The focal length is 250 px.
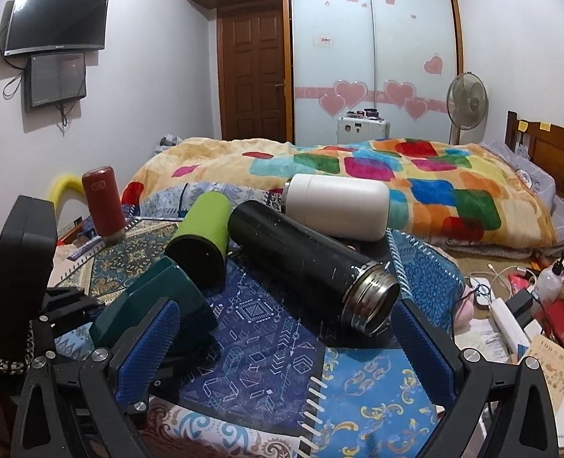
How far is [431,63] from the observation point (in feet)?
4.923

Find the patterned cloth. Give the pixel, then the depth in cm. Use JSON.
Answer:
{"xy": [259, 353], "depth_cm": 18.5}

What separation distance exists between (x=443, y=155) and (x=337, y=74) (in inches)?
53.67

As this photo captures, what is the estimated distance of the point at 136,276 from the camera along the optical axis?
0.279 m

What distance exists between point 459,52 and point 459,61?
83mm

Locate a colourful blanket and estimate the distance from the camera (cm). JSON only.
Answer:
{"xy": [373, 173], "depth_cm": 73.0}

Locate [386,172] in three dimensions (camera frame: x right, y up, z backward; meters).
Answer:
(0.329, 0.179, -0.742)

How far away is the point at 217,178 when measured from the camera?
632 millimetres

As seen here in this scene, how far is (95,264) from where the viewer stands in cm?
30.2

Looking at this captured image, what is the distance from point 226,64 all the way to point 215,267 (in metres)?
2.925

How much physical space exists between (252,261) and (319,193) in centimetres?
11.8

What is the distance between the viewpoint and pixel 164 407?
0.433 ft

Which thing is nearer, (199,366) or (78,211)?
(199,366)

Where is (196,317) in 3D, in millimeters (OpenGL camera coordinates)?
(-59, -60, -159)

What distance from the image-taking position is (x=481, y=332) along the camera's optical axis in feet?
1.123

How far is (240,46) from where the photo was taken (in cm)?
226.4

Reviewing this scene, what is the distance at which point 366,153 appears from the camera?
2.742ft

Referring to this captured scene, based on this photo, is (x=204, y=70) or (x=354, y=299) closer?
(x=354, y=299)

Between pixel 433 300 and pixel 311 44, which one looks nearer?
pixel 433 300
